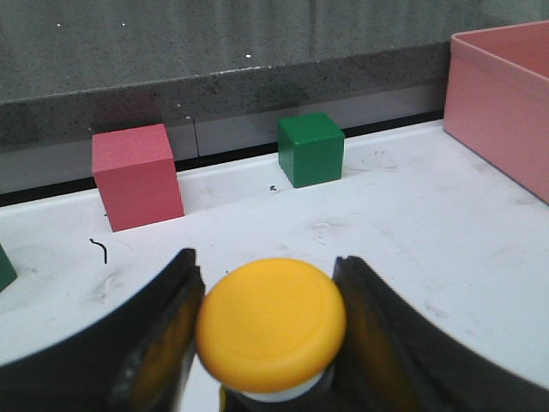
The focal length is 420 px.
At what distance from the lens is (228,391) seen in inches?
4.05

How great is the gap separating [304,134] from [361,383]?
29.7cm

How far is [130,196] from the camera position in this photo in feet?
1.09

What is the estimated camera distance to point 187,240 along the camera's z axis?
0.34 metres

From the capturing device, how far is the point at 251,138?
1.410 ft

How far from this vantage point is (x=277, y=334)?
9.5 cm

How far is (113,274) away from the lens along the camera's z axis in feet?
1.02

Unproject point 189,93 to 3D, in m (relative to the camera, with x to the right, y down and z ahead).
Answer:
(-0.076, -0.083, 0.375)

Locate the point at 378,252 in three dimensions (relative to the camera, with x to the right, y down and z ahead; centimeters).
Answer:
(8.0, 5.1, 32.4)

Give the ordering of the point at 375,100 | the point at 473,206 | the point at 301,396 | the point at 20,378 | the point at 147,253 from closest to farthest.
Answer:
1. the point at 20,378
2. the point at 301,396
3. the point at 147,253
4. the point at 473,206
5. the point at 375,100

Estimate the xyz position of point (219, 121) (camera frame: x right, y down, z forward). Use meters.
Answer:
(-0.053, -0.062, 0.403)

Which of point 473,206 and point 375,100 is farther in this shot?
point 375,100

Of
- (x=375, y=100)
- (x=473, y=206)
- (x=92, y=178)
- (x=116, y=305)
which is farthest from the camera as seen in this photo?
(x=375, y=100)

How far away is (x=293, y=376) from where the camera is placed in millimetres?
89

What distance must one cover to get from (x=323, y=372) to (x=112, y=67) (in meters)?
0.37

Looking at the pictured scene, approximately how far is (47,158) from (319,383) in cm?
35.4

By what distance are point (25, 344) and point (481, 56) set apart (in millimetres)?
424

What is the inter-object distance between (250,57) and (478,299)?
284 mm

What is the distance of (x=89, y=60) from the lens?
0.41 m

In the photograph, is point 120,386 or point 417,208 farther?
point 417,208

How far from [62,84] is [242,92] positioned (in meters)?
0.15

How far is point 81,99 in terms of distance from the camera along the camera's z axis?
1.145ft

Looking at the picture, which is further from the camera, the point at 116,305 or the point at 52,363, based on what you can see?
the point at 116,305
